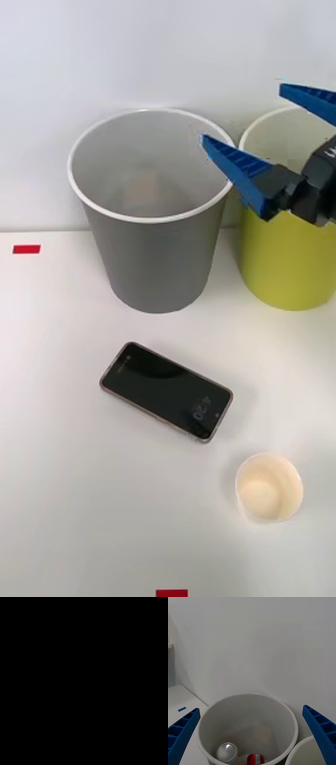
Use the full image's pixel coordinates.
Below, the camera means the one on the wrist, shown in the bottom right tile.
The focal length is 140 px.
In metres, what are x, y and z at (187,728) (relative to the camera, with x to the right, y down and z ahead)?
(-0.053, 0.039, 0.115)

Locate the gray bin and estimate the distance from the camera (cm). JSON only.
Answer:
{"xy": [248, 723], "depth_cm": 41.3}

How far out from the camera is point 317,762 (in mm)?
263

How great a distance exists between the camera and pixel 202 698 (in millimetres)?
719

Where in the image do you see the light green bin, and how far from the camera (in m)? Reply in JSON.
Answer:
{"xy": [307, 754], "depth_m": 0.250}

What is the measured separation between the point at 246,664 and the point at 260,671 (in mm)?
56

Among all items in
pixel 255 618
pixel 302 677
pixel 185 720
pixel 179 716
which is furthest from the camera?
pixel 179 716

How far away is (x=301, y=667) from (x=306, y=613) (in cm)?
10.4

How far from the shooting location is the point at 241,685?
0.45 m

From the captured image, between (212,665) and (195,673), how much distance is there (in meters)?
0.19

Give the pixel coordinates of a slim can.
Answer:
(227, 754)

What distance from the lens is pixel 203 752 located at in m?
0.24

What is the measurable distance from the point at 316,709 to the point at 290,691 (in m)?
0.07

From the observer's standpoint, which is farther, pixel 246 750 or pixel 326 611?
pixel 246 750

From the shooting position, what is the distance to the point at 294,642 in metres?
0.28

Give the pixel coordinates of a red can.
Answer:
(254, 760)

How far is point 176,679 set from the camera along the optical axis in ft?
3.04

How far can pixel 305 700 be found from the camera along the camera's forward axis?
302 millimetres

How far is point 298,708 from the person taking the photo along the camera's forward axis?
0.33 metres

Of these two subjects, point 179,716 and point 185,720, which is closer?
point 185,720

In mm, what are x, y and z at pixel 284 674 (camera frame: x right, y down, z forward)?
(75, -15, 318)
